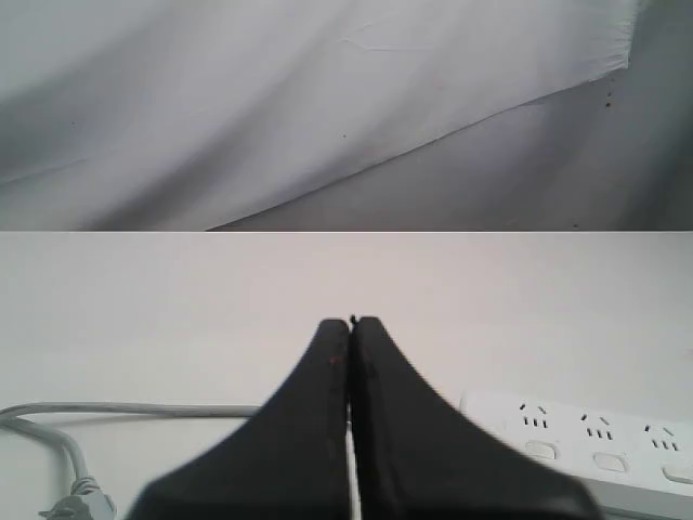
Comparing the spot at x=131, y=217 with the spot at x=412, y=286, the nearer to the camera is the spot at x=412, y=286.
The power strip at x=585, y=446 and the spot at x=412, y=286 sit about 258 mm from each other.
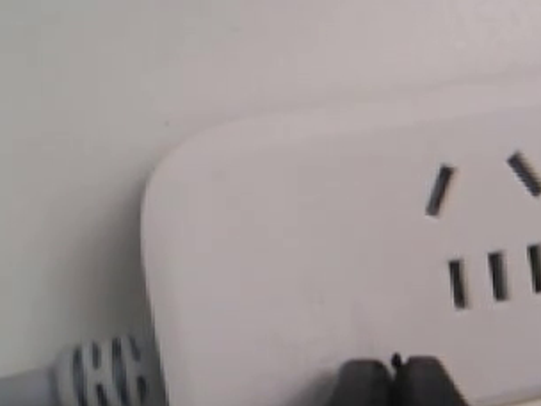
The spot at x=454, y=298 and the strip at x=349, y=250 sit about 18 mm from each other.
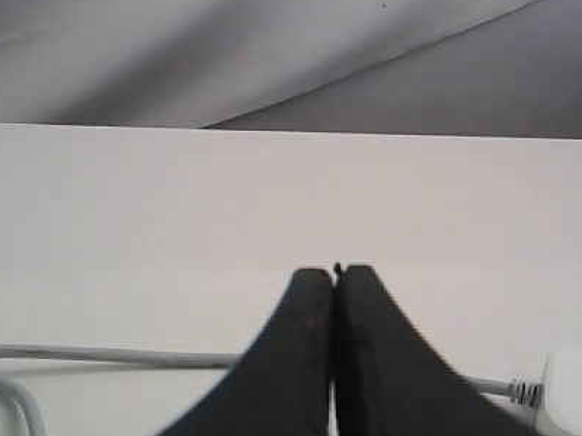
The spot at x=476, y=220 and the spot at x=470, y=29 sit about 367 mm from each other.
